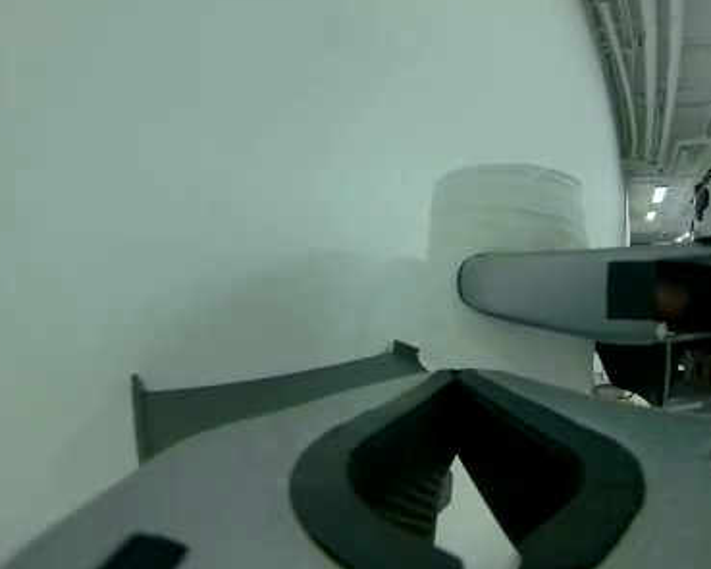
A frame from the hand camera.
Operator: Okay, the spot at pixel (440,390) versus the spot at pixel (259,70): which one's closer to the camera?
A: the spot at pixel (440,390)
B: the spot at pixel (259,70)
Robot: A
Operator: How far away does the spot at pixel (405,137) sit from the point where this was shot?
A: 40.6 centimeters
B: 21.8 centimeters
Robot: B
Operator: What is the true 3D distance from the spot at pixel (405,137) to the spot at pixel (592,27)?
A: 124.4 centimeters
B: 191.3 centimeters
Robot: B
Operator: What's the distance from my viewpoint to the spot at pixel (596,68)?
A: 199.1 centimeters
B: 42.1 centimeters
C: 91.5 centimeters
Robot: C
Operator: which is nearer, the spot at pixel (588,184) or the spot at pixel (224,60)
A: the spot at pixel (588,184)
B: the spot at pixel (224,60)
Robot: B
